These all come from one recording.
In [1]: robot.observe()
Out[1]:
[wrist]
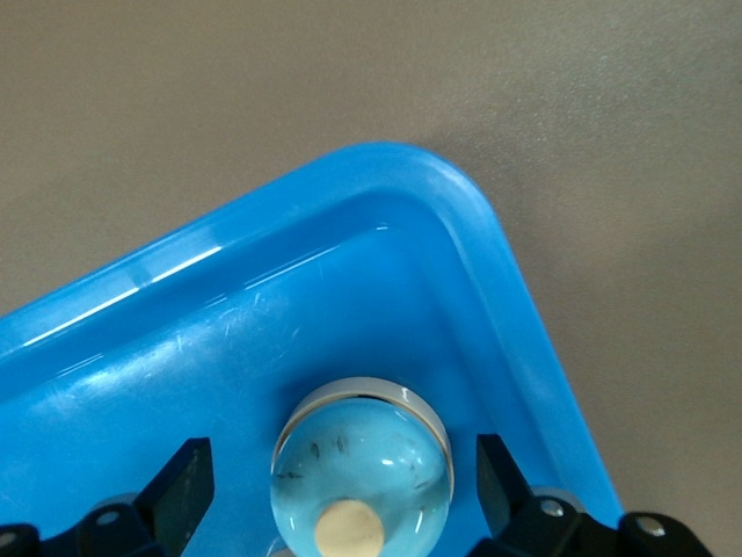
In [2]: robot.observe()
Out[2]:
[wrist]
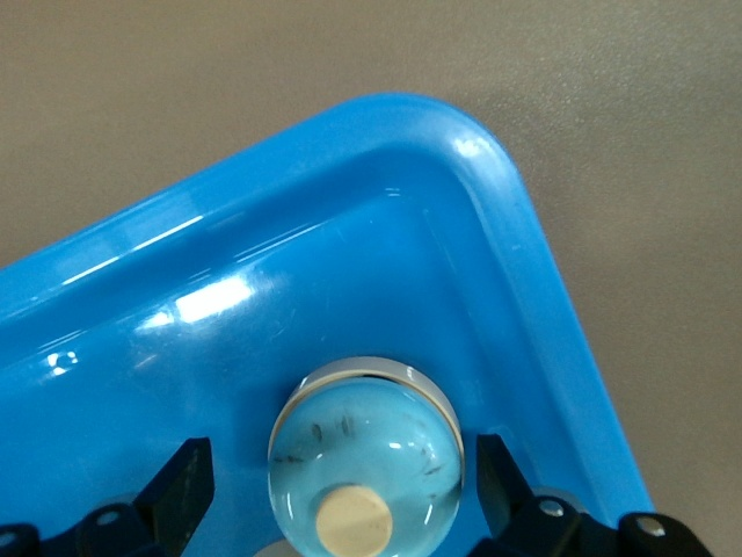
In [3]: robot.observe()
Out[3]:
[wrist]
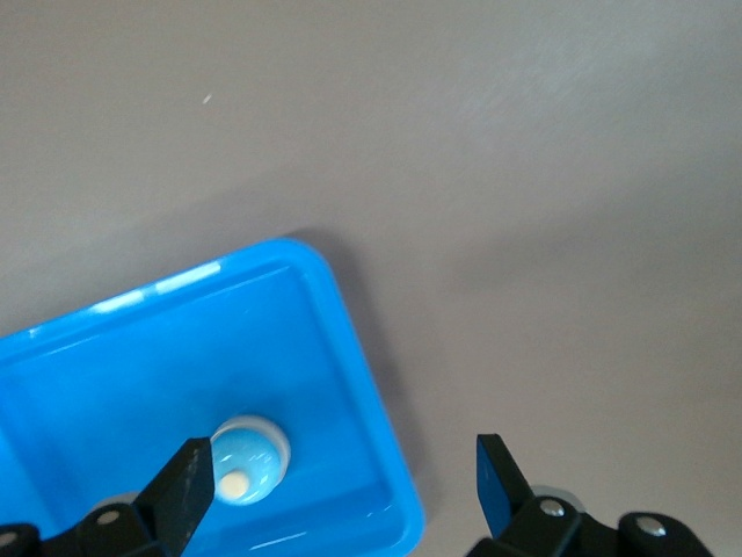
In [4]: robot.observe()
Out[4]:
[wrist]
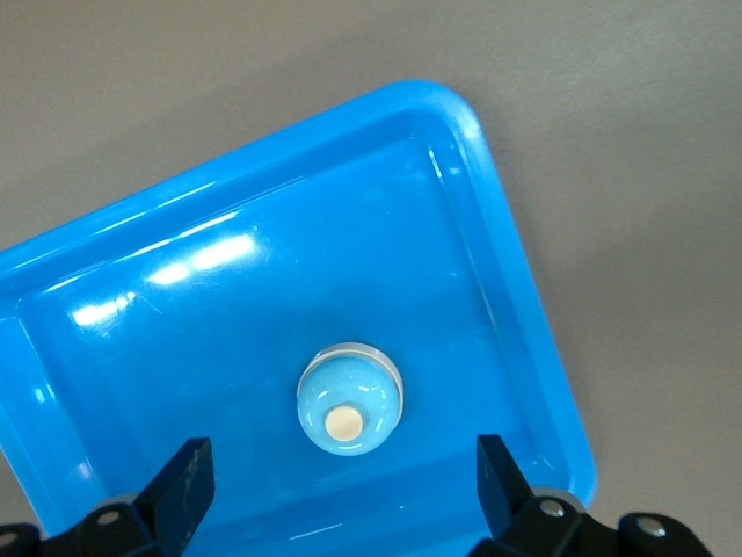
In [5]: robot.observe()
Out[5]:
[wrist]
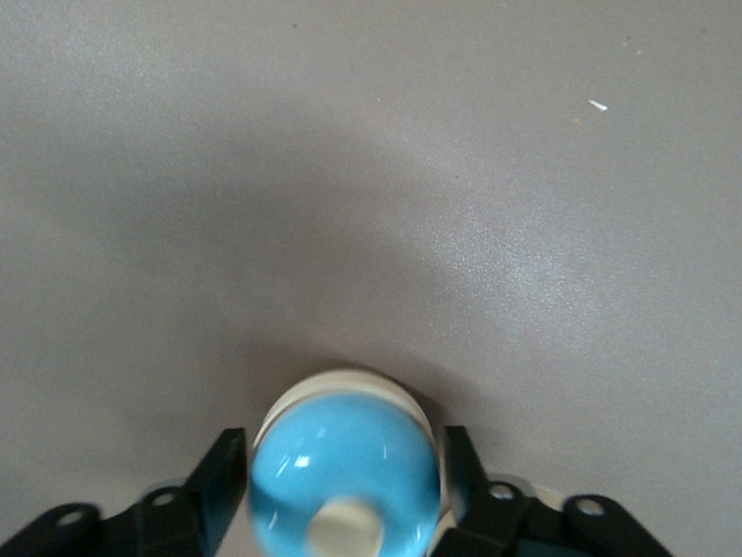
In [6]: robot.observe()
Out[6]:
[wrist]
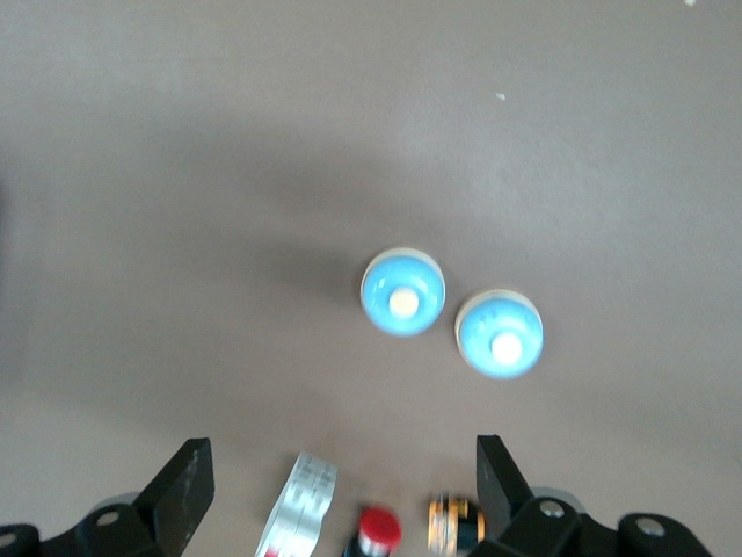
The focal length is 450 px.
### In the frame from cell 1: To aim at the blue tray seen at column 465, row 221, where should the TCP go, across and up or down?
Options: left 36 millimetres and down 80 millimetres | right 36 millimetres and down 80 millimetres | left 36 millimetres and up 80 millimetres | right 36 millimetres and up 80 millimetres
right 36 millimetres and up 80 millimetres

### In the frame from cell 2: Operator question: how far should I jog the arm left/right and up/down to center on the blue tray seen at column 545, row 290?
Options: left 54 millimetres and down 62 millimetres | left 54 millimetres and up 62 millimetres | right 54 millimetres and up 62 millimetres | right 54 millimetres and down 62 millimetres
right 54 millimetres and up 62 millimetres

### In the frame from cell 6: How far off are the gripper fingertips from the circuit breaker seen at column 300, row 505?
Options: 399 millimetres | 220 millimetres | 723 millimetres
220 millimetres

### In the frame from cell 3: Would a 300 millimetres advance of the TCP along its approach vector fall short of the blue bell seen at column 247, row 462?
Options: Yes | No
No

